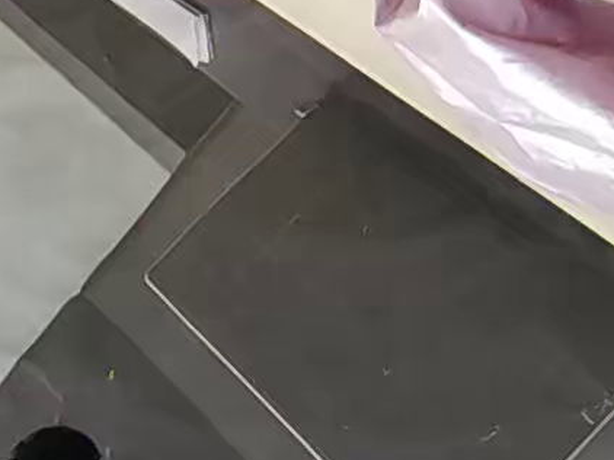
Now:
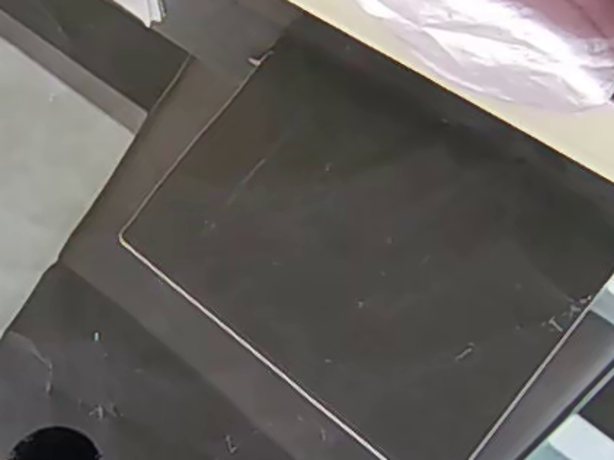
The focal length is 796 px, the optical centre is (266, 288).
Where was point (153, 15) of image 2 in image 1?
[202, 56]
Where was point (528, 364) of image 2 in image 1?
[554, 454]
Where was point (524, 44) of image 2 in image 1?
[610, 153]
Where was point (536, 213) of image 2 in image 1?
[575, 298]
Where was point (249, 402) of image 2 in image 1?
out of view
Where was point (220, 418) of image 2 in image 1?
out of view
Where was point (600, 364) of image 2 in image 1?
out of view
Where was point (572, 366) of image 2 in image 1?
out of view
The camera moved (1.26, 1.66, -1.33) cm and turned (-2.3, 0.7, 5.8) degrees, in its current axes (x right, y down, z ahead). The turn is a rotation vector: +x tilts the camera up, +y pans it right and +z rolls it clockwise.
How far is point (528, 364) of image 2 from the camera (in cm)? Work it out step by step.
Same point in image 1: (554, 454)
Lens distortion: small
Without the rotation = (554, 454) rotated by (2.3, -0.7, -5.8) degrees = (555, 391)
Parallax in x = 555 - 528 = 27 px
Pixels from centre = 555 - 266 = 289 px
Depth = (focal length * move right - pixels from centre * move ahead) / parallax = (796 * 1.26 - 289 * (-1.33)) / 27 = (1002.96 - (-384.37)) / 27 = 1387.33 / 27 = 51.4 cm
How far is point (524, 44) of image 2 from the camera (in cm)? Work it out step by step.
Same point in image 1: (610, 153)
Lens distortion: small
Without the rotation = (610, 153) rotated by (2.3, -0.7, -5.8) degrees = (584, 87)
Parallax in x = 584 - 524 = 60 px
Pixels from centre = 584 - 266 = 318 px
Depth = (focal length * move right - pixels from centre * move ahead) / parallax = (796 * 1.26 - 318 * (-1.33)) / 60 = (1002.96 - (-422.94)) / 60 = 1425.9 / 60 = 23.8 cm
